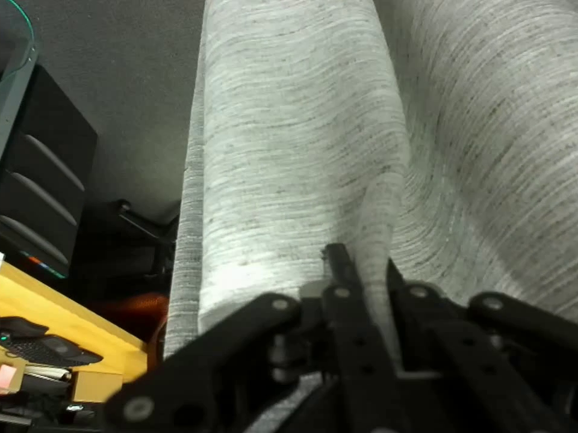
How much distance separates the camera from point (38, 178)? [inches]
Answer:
56.0
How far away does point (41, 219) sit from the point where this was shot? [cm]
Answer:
139.9
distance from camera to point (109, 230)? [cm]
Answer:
249.5
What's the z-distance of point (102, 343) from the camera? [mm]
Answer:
1751
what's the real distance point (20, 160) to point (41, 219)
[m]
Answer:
0.197
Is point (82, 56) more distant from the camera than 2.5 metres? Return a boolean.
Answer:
false
